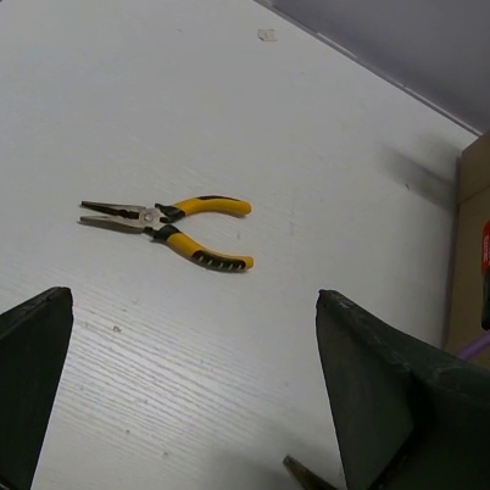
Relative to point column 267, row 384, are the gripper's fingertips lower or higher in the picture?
higher

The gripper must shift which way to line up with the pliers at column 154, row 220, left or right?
left

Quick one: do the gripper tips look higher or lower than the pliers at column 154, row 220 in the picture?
lower

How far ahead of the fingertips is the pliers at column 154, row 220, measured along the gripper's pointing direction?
~21.2 centimetres

